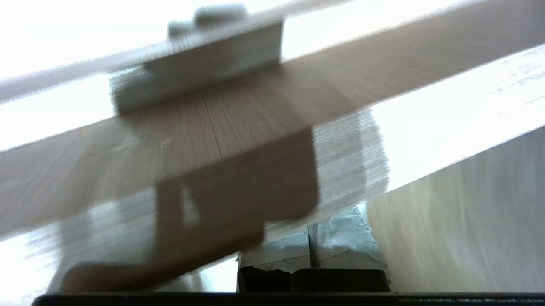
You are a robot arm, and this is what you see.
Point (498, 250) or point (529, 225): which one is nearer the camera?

point (529, 225)

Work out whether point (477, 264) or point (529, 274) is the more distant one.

point (477, 264)

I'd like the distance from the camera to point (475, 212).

15 inches

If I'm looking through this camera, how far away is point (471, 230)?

16 inches

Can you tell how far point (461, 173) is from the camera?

15 inches

